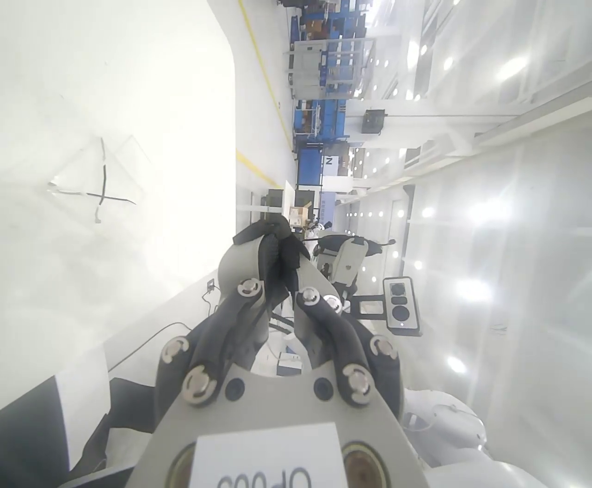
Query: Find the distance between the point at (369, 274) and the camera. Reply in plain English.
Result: Estimated at 21.6 feet.
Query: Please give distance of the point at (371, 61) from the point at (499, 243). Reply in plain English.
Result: My estimate is 15.3 feet.
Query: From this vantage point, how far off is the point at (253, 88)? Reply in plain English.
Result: I'd say 8.4 feet.
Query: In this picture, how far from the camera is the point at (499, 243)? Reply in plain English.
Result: Estimated at 12.3 feet.
